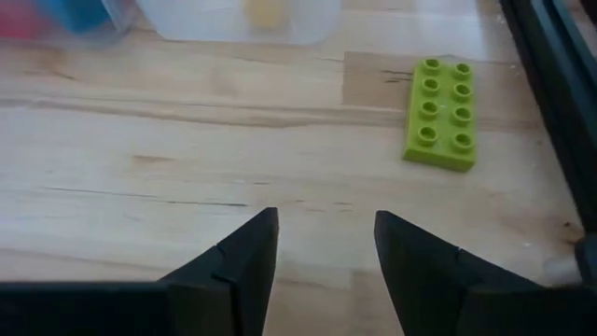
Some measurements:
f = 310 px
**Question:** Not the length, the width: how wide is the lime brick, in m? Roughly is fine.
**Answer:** 0.03 metres

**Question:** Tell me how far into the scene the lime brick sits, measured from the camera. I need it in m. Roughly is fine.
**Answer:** 0.15 metres

